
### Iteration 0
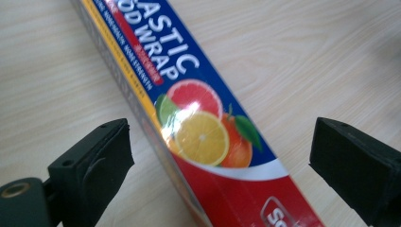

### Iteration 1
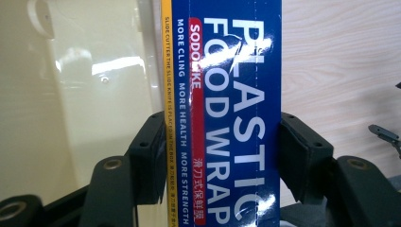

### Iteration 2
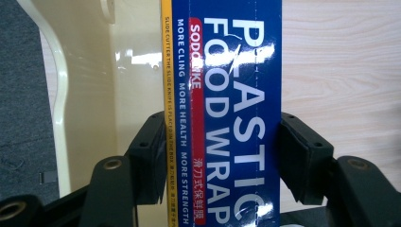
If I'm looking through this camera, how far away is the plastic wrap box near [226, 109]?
about 8.7 cm

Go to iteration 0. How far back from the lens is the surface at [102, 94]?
about 16.1 cm

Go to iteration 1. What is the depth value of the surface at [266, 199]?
about 9.1 cm

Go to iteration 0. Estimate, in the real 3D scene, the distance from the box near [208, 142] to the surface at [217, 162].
about 1.1 cm

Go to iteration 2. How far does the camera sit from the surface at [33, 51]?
about 89.1 cm

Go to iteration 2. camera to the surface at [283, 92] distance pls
about 38.0 cm

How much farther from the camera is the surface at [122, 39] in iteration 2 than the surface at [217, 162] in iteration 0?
22.0 cm

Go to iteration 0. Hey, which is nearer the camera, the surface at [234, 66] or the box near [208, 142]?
the box near [208, 142]

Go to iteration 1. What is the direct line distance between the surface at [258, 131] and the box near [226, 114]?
about 1.6 cm

